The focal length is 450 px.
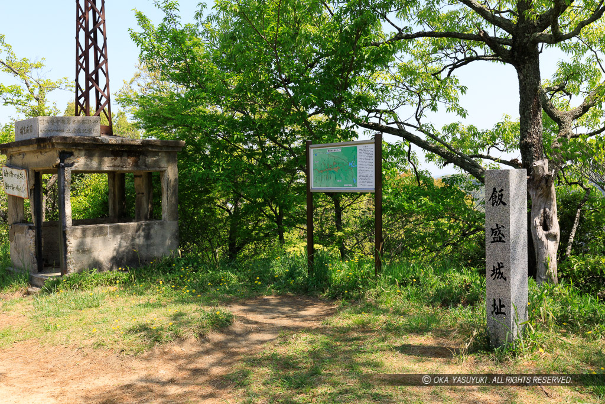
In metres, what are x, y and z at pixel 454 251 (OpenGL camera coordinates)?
(3.38, -1.10, -10.04)

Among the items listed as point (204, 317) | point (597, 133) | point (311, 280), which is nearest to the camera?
point (204, 317)

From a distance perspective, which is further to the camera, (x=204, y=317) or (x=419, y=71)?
(x=419, y=71)

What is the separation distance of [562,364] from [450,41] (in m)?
9.05

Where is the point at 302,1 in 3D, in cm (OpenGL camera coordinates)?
(1, 417, -939)

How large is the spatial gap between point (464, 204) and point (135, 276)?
23.5 feet

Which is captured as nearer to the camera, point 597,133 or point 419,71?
point 597,133

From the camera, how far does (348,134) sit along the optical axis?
966 centimetres

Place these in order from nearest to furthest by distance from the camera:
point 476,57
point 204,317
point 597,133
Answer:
point 204,317
point 597,133
point 476,57

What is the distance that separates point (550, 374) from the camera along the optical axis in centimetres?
393

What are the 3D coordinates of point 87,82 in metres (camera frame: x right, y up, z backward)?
(-4.17, 2.32, -8.77)

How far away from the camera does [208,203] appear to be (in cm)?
1172

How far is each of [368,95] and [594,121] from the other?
15.9 ft

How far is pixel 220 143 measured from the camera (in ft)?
33.4

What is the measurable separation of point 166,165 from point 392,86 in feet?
19.8

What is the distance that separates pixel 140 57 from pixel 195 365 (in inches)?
364

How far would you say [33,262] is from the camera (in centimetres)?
834

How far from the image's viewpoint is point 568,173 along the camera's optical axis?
955cm

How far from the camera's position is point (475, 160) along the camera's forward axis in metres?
11.4

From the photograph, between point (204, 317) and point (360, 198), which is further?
point (360, 198)

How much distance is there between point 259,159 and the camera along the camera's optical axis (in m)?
10.2

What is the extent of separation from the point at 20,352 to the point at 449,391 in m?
4.71

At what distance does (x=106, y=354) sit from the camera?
4922 millimetres
